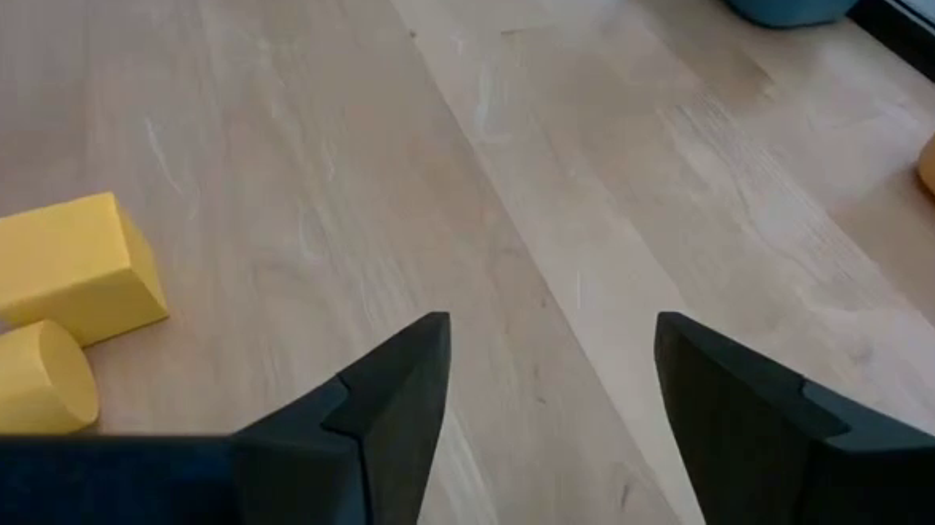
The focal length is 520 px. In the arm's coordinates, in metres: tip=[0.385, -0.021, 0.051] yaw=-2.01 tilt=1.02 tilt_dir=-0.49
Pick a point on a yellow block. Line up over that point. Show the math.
Yellow block: pixel (75, 276)
Spot straight below the gripper: (523, 423)
Error right in the picture ≈ -0.120 m
Error up in the picture ≈ 0.022 m
Picture right, in the arm's axes = (cos(yaw), sin(yaw)) = (cos(-2.01), sin(-2.01)) = (-0.425, -0.905)
Picture up, in the arm's axes = (-sin(yaw), cos(yaw)) = (0.905, -0.425)
Move = error right × picture right + error up × picture up = -0.120 × (-0.425, -0.905) + 0.022 × (0.905, -0.425) = (0.071, 0.099) m
Target = tip + move = (0.385, -0.021) + (0.071, 0.099) = (0.456, 0.078) m
Distance to move = √(0.071² + 0.099²) = 0.122 m
Lined up before moving (within 0.02 m)? 0.122 ≥ 0.02, so no
